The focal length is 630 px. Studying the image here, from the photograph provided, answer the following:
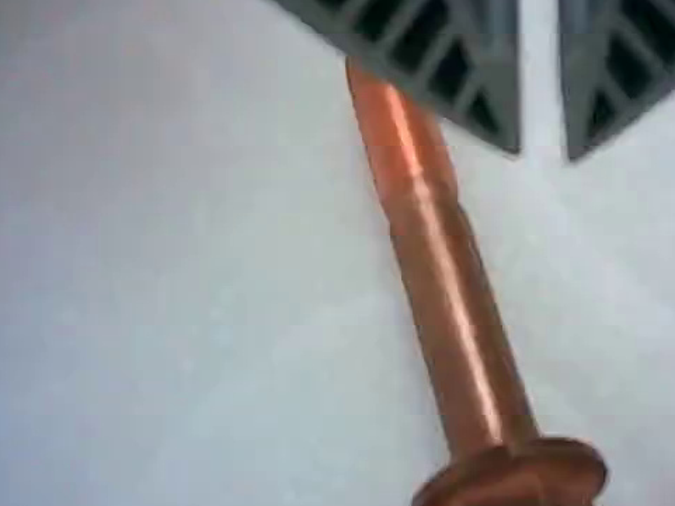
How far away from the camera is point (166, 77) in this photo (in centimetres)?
16.0

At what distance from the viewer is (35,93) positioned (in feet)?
0.528

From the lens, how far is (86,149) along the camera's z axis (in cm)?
16.6

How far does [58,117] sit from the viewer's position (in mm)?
163

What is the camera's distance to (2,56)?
158 millimetres

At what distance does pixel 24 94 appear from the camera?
0.161 meters

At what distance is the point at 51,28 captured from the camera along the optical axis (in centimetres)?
15.6

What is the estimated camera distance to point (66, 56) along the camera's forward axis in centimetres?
15.8

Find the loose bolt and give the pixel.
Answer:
[458,337]
